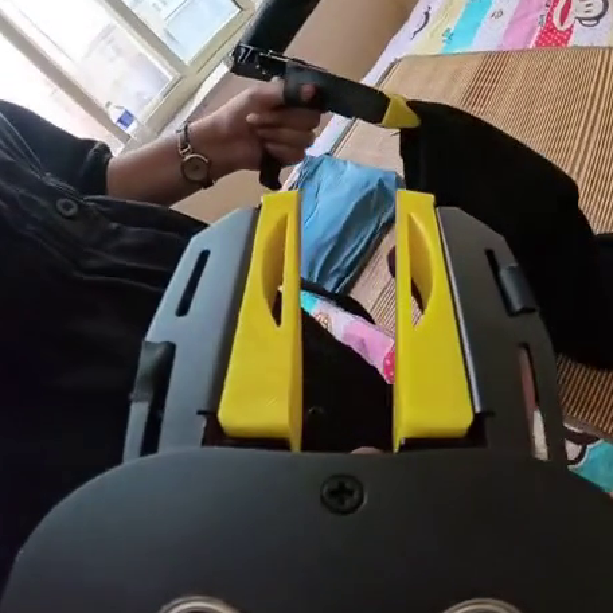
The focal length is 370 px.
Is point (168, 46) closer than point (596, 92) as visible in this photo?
No

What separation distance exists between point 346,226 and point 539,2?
3.820ft

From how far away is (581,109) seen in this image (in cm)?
71.8

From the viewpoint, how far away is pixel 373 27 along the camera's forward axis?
178.5cm

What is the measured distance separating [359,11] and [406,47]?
73.4 cm

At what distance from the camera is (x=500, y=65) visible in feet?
3.067

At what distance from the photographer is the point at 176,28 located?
1.514m

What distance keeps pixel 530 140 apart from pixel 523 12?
689mm

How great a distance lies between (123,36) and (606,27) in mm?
2032

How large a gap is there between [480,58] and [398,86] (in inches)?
13.10

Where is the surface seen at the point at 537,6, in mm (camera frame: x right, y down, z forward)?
(860, -1057, 901)

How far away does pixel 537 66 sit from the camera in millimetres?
840

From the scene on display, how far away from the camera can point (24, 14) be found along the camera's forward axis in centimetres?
107.9

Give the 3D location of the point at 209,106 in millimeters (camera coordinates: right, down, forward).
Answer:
(-470, -884, 1520)

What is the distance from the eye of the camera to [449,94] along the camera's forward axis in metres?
1.039

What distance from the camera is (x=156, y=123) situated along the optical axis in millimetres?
1593

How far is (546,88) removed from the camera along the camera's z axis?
0.803 m

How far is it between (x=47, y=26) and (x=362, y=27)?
67.89 inches

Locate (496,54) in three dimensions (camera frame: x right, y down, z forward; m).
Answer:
(0.651, -0.824, 0.963)
